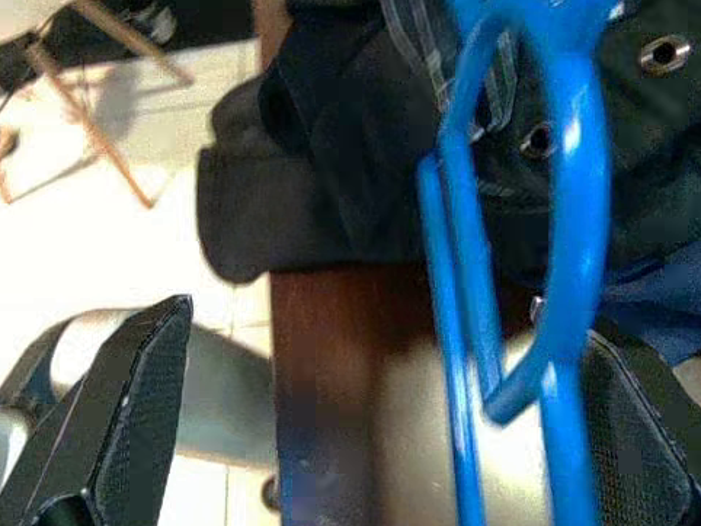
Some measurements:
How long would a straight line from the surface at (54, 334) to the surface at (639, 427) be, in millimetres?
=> around 471 millimetres
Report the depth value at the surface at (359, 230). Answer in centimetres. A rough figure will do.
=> around 26 centimetres
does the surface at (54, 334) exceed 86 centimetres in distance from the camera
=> nope
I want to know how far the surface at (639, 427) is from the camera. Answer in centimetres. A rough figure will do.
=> around 8 centimetres
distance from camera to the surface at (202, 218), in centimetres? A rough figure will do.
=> around 35 centimetres
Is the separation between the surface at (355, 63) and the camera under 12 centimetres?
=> nope
